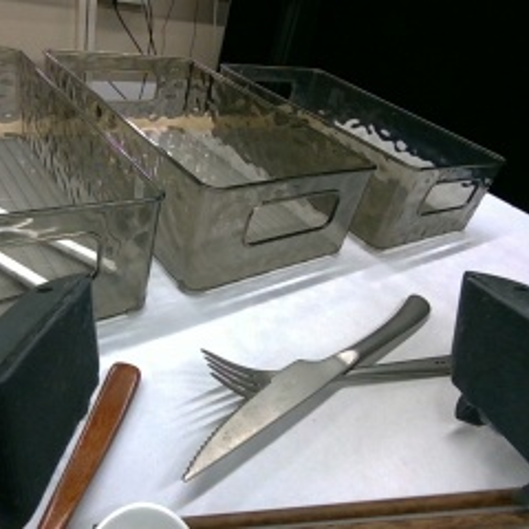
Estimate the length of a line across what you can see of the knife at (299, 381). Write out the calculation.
Actual size ≈ 2.0 cm
Edges: (289, 365), (310, 398)
Apparent size = √((310 − 289)² + (398 − 365)²) = 39 px
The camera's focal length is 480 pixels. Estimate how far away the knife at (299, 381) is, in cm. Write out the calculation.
Depth = focal length × actual size / apparent size = 480 × 2.0 / 39 = 24.6 cm
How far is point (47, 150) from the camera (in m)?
0.378
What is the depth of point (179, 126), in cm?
52.7
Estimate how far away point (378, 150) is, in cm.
37.5
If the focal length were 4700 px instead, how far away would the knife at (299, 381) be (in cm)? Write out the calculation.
Depth = focal length × actual size / apparent size = 4700 × 2.0 / 39 = 241.0 cm
